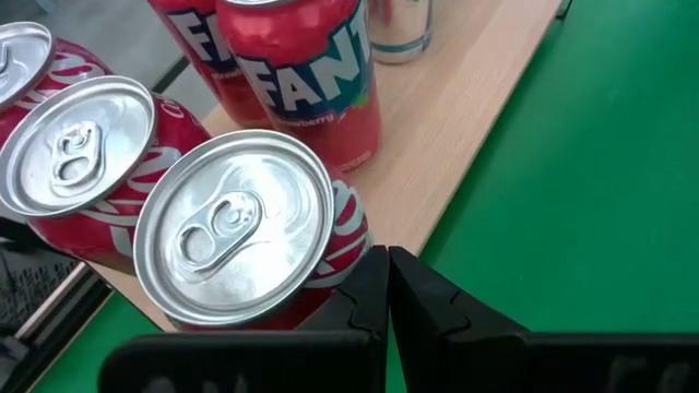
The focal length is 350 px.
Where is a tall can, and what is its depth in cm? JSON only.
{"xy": [297, 39], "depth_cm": 13.9}
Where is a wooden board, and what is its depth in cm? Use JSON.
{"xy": [445, 92], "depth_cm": 24.9}
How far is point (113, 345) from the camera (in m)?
0.236
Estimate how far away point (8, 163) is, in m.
0.112
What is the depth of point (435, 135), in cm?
23.1
